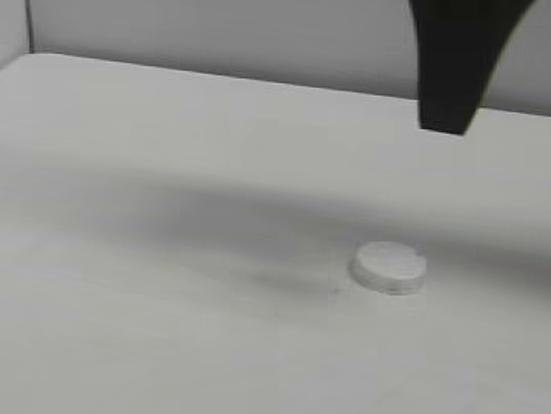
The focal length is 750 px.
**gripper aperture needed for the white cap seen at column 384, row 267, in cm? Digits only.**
4.2

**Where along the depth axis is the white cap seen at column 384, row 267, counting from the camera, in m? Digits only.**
0.442

